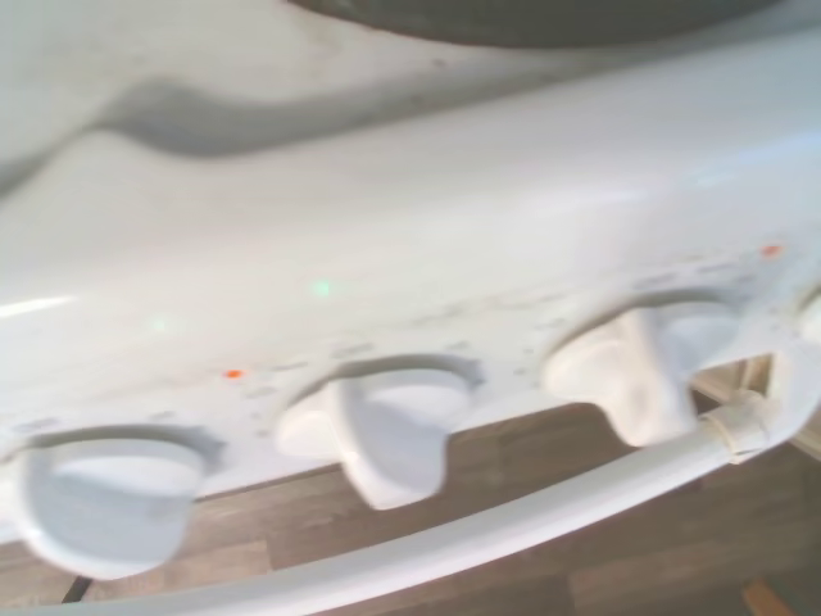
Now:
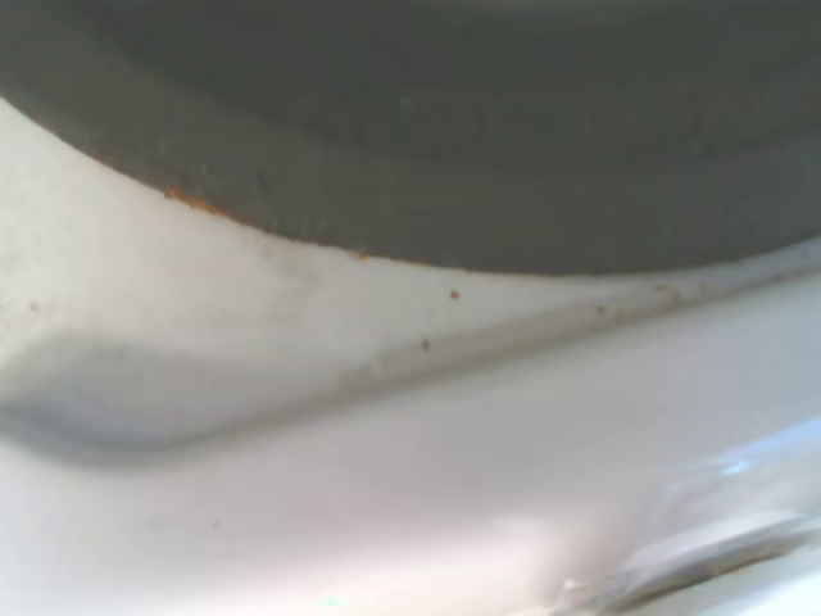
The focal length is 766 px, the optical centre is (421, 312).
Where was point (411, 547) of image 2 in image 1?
[396, 229]
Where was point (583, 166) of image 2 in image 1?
out of view
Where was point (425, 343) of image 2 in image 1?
[414, 97]
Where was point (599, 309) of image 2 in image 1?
[543, 76]
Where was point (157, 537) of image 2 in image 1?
[225, 205]
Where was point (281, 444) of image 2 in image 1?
[308, 151]
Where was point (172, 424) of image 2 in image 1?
[234, 143]
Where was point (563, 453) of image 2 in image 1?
[507, 170]
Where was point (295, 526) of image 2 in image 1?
[317, 206]
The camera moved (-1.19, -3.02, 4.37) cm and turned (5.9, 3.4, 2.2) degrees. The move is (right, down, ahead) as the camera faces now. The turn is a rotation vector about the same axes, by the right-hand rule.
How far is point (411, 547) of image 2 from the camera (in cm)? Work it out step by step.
In image 1: (396, 229)
Lens distortion: small
With the camera's turn undone = (396, 229) rotated by (-5.9, -3.4, -2.2) degrees = (349, 310)
Disparity in y = 310 - 547 = -237 px
Pixels from centre = 310 - 312 = -2 px
Depth = (focal length · move down - pixels from centre · move ahead) / disparity = (766 · (-3.02) - (-2) · 4.37) / (-237) = (-2313.32 - (-8.74)) / (-237) = -2304.58 / (-237) = 9.7 cm
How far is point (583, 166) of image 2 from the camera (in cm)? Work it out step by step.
In image 1: out of view, so can't triangulate
Estimated depth ≈ 10.8 cm
